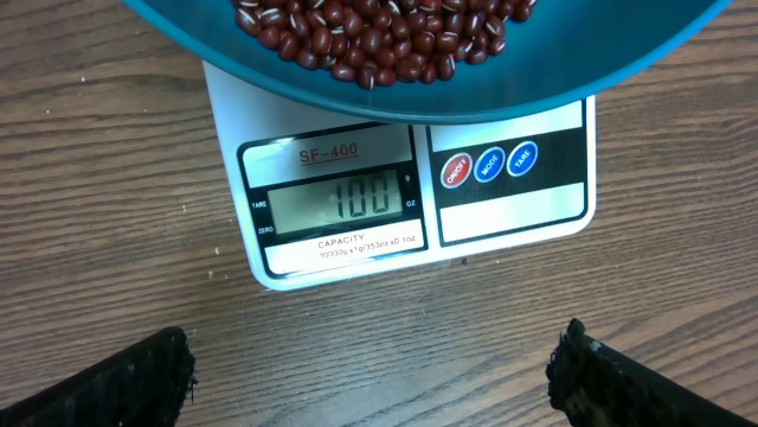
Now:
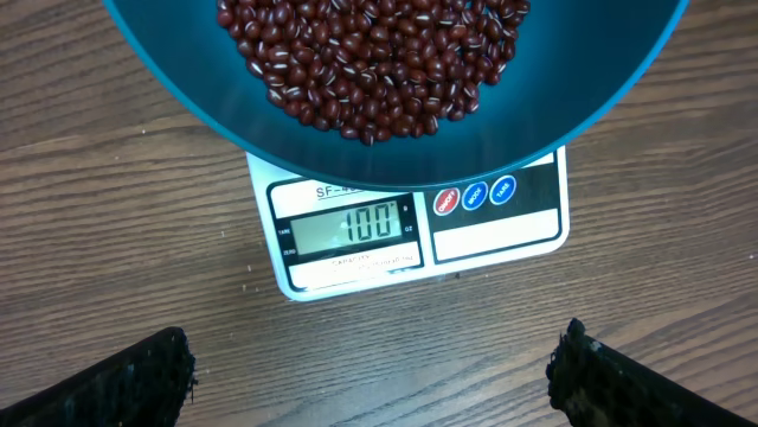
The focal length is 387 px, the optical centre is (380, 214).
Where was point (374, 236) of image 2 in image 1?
[369, 212]
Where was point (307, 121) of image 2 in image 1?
[288, 56]
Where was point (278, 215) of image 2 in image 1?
[252, 183]
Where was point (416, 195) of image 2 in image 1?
[420, 162]
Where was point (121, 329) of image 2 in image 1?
[55, 325]
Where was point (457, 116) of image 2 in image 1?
[478, 59]
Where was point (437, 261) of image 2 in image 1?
[444, 243]
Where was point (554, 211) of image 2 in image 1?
[580, 186]
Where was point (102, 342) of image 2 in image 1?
[30, 341]
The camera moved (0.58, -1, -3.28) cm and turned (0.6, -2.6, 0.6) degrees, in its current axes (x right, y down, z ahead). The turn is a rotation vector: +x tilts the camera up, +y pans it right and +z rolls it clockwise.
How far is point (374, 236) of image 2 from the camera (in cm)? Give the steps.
Same point in image 1: (369, 212)
Lens distortion: small
Without the rotation = (369, 212) rotated by (-0.6, 2.6, -0.6) degrees = (387, 216)
Disparity in y = 216 - 236 = -20 px
Pixels from centre = 216 - 214 = 2 px
Depth = (focal length * move down - pixels from centre * move ahead) / disparity = (387 * (-1) - 2 * (-3.28)) / (-20) = (-387 - (-6.56)) / (-20) = -380.44 / (-20) = 19.0 cm
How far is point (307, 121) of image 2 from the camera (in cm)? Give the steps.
Same point in image 1: (288, 56)
Lens distortion: small
Without the rotation = (288, 56) rotated by (-0.6, 2.6, -0.6) degrees = (305, 63)
Disparity in y = 63 - 121 = -58 px
Pixels from centre = 63 - 214 = -151 px
Depth = (focal length * move down - pixels from centre * move ahead) / disparity = (387 * (-1) - (-151) * (-3.28)) / (-58) = (-387 - 495.28) / (-58) = -882.28 / (-58) = 15.2 cm
